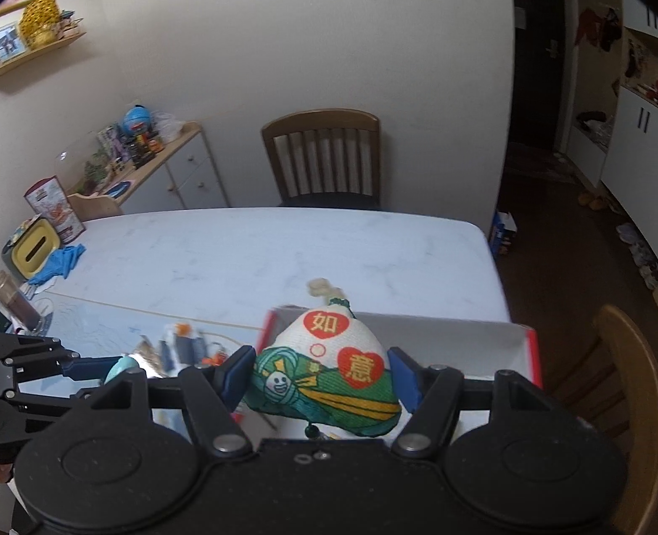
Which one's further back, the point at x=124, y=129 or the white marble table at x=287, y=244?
the point at x=124, y=129
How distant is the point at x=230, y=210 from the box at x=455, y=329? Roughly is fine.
56 centimetres
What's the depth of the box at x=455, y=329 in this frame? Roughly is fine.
29 centimetres
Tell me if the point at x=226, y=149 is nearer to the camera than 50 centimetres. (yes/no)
no
